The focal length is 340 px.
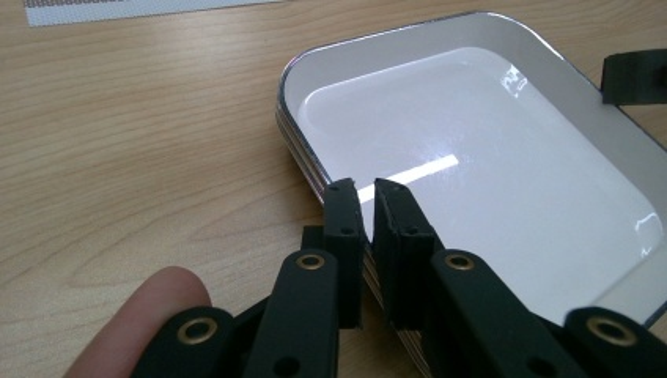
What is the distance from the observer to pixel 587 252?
0.15 meters

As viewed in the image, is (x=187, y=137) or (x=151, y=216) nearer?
(x=151, y=216)

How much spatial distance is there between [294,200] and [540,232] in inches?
4.26

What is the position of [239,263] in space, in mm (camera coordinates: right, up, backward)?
(-35, -27, -126)

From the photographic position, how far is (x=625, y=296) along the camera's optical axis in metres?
0.13

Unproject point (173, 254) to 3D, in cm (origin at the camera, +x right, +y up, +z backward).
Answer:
(-5.8, -2.3, -12.2)

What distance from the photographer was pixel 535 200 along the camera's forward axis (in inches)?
6.31

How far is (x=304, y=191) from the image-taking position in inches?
5.82

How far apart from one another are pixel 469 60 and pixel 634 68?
0.07 m

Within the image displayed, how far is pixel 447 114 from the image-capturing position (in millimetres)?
178

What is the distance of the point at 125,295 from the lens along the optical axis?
0.11 m

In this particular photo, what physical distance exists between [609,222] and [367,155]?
0.12 metres

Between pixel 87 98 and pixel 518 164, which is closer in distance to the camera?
pixel 87 98

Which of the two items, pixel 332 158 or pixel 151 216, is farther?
pixel 332 158

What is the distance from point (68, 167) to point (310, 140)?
9.5 cm

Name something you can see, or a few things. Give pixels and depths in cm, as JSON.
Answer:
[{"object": "tray", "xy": [472, 118], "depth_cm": 17.9}]

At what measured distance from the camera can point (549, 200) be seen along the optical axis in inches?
6.35

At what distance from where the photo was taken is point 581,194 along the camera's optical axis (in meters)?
0.17
